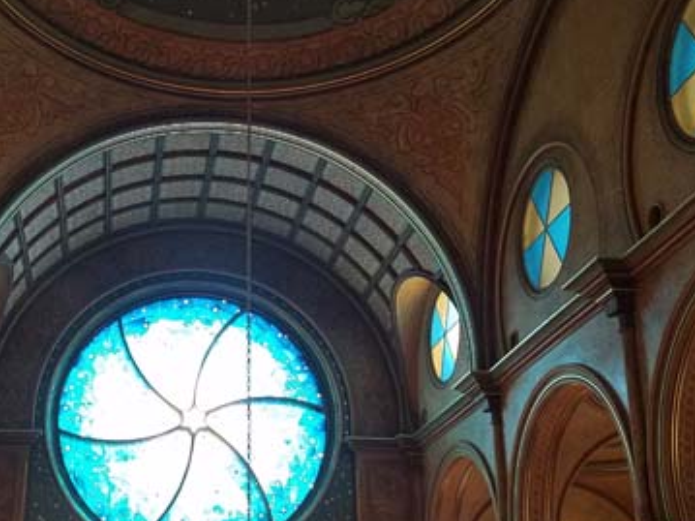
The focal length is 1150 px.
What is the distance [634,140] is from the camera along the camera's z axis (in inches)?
585

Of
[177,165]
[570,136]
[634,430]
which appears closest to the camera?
[634,430]

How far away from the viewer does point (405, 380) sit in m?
23.9

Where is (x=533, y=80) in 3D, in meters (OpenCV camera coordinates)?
(2.75, -2.68, 17.69)

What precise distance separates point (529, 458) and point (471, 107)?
5.54 meters

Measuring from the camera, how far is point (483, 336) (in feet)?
62.0

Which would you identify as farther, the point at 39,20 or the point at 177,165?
the point at 177,165

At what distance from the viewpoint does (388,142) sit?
1939cm

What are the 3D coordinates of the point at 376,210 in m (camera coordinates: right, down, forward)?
(0.53, -0.94, 21.90)

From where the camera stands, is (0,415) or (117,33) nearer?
(117,33)

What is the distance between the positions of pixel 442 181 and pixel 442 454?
213 inches

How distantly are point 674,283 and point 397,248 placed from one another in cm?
919

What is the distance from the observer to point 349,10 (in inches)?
719

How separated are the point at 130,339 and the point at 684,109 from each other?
531 inches

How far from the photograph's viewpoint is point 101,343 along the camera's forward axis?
935 inches

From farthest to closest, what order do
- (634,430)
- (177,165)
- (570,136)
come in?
(177,165)
(570,136)
(634,430)

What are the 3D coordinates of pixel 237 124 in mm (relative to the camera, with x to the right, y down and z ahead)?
(-1838, -2248, 19144)

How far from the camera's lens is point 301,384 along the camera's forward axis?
24.2 metres

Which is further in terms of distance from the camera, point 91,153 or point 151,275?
point 151,275

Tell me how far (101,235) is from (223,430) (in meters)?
4.83

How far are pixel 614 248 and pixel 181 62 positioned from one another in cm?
768

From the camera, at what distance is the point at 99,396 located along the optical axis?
2334 centimetres

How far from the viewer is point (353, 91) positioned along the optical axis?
18.9 metres
